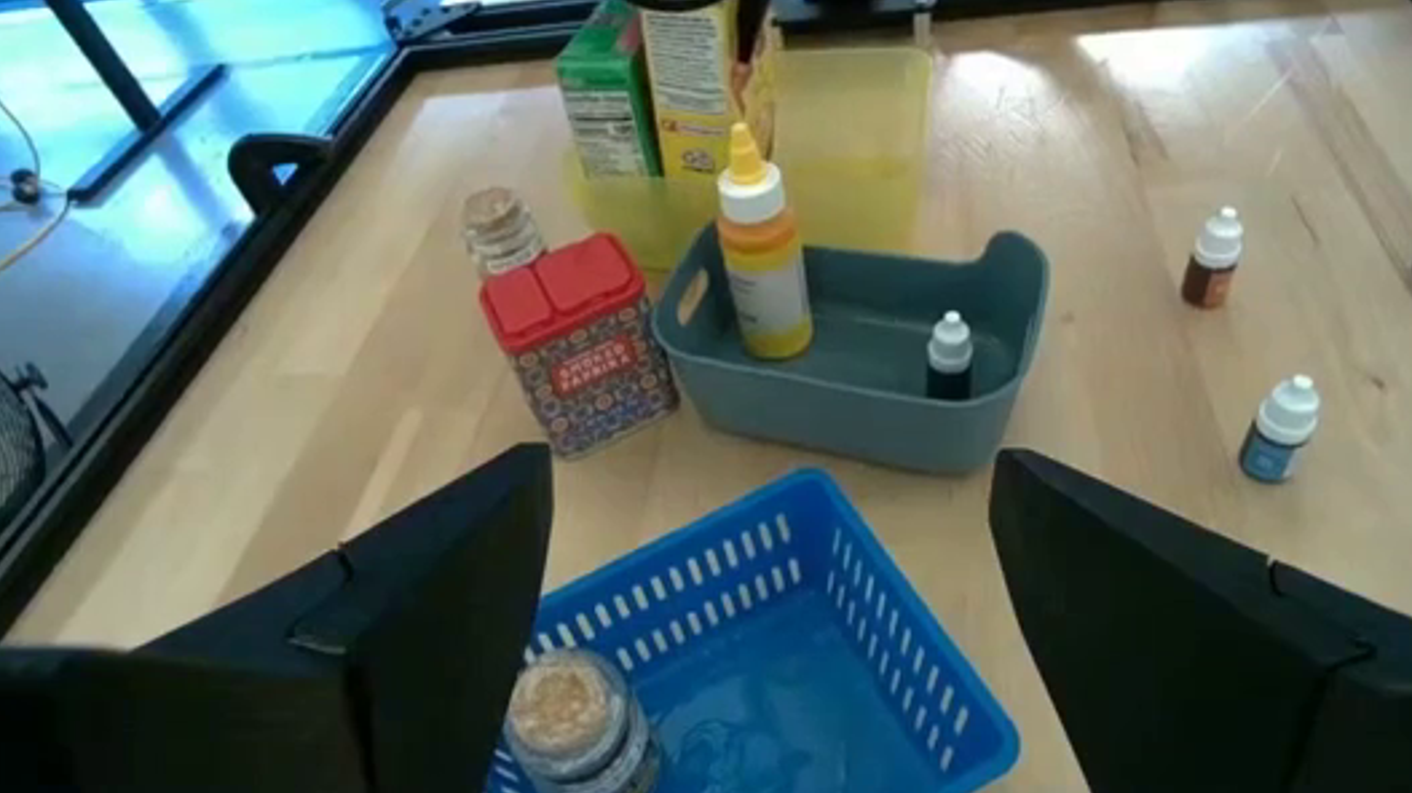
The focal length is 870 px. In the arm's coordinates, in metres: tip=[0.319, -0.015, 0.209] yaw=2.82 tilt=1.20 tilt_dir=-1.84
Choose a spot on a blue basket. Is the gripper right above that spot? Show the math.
Blue basket: pixel (815, 644)
Spot straight below the gripper: below the image
Gap right in the image ≈ 0.004 m
Gap up in the image ≈ 0.091 m
Image right, in the arm's axes = (cos(yaw), sin(yaw)) = (cos(2.82), sin(2.82)) = (-0.949, 0.316)
Image up, in the arm's axes = (-sin(yaw), cos(yaw)) = (-0.316, -0.949)
Move = gap right * image right + gap up * image up = 0.004 * (-0.949, 0.316) + 0.091 * (-0.316, -0.949) = (-0.033, -0.085) m
New position = tip + move = (0.319, -0.015) + (-0.033, -0.085) = (0.286, -0.100) m
Distance to move = sqrt((-0.033)^2 + (-0.085)^2) = 0.091 m
Lined up (within 0.02 m)? 0.091 >= 0.02, so no
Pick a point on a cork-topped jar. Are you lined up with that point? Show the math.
Cork-topped jar: pixel (566, 727)
Spot straight below the gripper: below the image
Gap right in the image ≈ -0.072 m
Gap up in the image ≈ 0.045 m
Image right, in the arm's axes = (cos(yaw), sin(yaw)) = (cos(2.82), sin(2.82)) = (-0.949, 0.316)
Image up, in the arm's axes = (-sin(yaw), cos(yaw)) = (-0.316, -0.949)
Move = gap right * image right + gap up * image up = -0.072 * (-0.949, 0.316) + 0.045 * (-0.316, -0.949) = (0.054, -0.065) m
New position = tip + move = (0.319, -0.015) + (0.054, -0.065) = (0.373, -0.080) m
Distance to move = sqrt(0.054^2 + (-0.065)^2) = 0.085 m
Lined up (within 0.02 m)? 0.085 >= 0.02, so no
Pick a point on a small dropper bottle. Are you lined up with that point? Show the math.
Small dropper bottle: pixel (949, 352)
Spot straight below the gripper: below the image
Gap right in the image ≈ 0.073 m
Gap up in the image ≈ 0.193 m
Image right, in the arm's axes = (cos(yaw), sin(yaw)) = (cos(2.82), sin(2.82)) = (-0.949, 0.316)
Image up, in the arm's axes = (-sin(yaw), cos(yaw)) = (-0.316, -0.949)
Move = gap right * image right + gap up * image up = 0.073 * (-0.949, 0.316) + 0.193 * (-0.316, -0.949) = (-0.130, -0.160) m
New position = tip + move = (0.319, -0.015) + (-0.130, -0.160) = (0.189, -0.175) m
Distance to move = sqrt((-0.130)^2 + (-0.160)^2) = 0.206 m
Lined up (within 0.02 m)? 0.206 >= 0.02, so no
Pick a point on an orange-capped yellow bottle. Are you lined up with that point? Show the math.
Orange-capped yellow bottle: pixel (756, 258)
Spot straight below the gripper: below the image
Gap right in the image ≈ -0.002 m
Gap up in the image ≈ 0.233 m
Image right, in the arm's axes = (cos(yaw), sin(yaw)) = (cos(2.82), sin(2.82)) = (-0.949, 0.316)
Image up, in the arm's axes = (-sin(yaw), cos(yaw)) = (-0.316, -0.949)
Move = gap right * image right + gap up * image up = -0.002 * (-0.949, 0.316) + 0.233 * (-0.316, -0.949) = (-0.072, -0.222) m
New position = tip + move = (0.319, -0.015) + (-0.072, -0.222) = (0.247, -0.237) m
Distance to move = sqrt((-0.072)^2 + (-0.222)^2) = 0.233 m
Lined up (within 0.02 m)? 0.233 >= 0.02, so no
